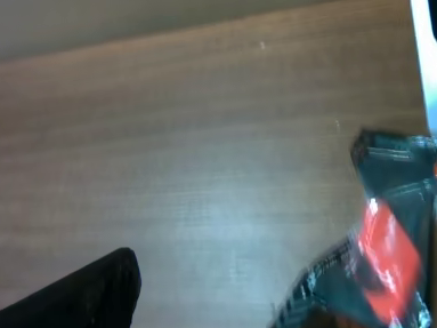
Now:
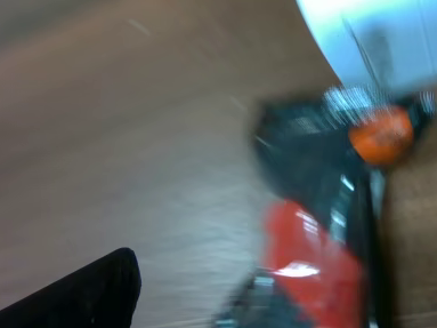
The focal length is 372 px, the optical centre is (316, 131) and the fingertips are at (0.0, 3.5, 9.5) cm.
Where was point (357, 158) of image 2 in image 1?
[435, 184]
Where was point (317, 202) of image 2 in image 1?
[400, 207]
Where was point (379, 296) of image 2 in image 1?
[426, 283]
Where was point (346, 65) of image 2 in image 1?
out of view
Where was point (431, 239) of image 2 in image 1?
out of view
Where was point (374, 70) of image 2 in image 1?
out of view
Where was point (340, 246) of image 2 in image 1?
[410, 238]
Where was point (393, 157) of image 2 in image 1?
out of view
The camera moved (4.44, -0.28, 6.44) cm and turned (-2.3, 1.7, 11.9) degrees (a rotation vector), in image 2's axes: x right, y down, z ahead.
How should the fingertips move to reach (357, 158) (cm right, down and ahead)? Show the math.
Match in image 1: (435, 184)
Lens distortion: small
Without the rotation = (435, 184) rotated by (2.3, -1.7, -11.9) degrees = (429, 144)
Disparity in x = 429 - 357 = 72 px
Pixels from centre = 429 - 316 = 113 px
Depth = (focal length * move right - pixels from centre * move ahead) / disparity = (372 * 4.44 - 113 * 6.44) / 72 = (1651.68 - 727.72) / 72 = 923.96 / 72 = 12.8 cm
Right of the camera = (x - centre x) * depth / focal length = (357 - 316) * 12.8 / 372 = 1.4 cm
Down from the camera = (y - centre y) * depth / focal length = (158 - 131) * 12.8 / 372 = 0.9 cm
From the fingertips = (right, down, depth) - fingertips = (1.4, 0.9, 12.8) - (0.0, 3.5, 9.5) = (1.4, -2.6, 3.3) cm
Would the fingertips close on that exact spot? no
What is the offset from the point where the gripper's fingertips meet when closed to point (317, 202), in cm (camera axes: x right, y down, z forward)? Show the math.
Match in image 1: (400, 207)
Lens distortion: small
Without the rotation = (400, 207) rotated by (2.3, -1.7, -11.9) degrees = (400, 174)
Disparity in x = 400 - 317 = 83 px
Pixels from centre = 400 - 316 = 84 px
Depth = (focal length * move right - pixels from centre * move ahead) / disparity = (372 * 4.44 - 84 * 6.44) / 83 = (1651.68 - 540.96) / 83 = 1110.72 / 83 = 13.4 cm
Right of the camera = (x - centre x) * depth / focal length = (317 - 316) * 13.4 / 372 = 0.0 cm
Down from the camera = (y - centre y) * depth / focal length = (202 - 131) * 13.4 / 372 = 2.6 cm
From the fingertips = (right, down, depth) - fingertips = (0.0, 2.6, 13.4) - (0.0, 3.5, 9.5) = (0.0, -0.9, 3.9) cm
Would the fingertips close on that exact spot? no
